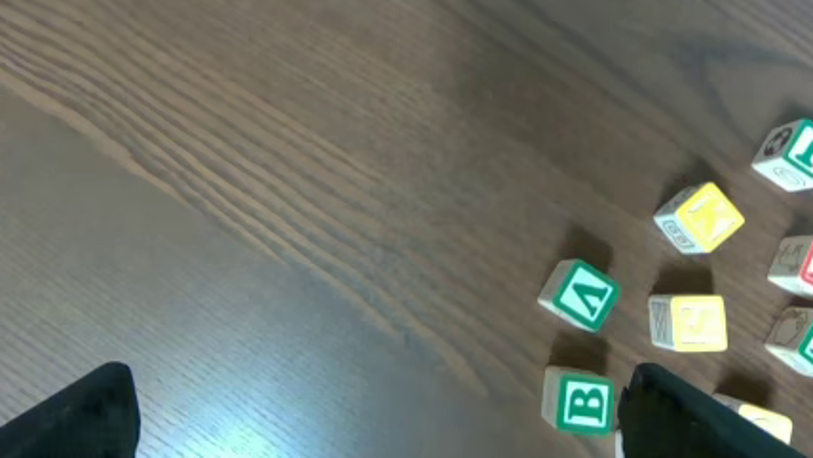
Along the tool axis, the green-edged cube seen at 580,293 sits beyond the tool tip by 212 millimetres.
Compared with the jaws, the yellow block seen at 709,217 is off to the right.
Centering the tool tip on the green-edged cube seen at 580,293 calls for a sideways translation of 115 millimetres right.
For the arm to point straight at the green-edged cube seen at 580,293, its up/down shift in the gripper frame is 136 millimetres down.
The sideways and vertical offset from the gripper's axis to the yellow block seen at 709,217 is 192 millimetres right and 101 millimetres down.
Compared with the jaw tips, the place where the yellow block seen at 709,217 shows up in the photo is higher.
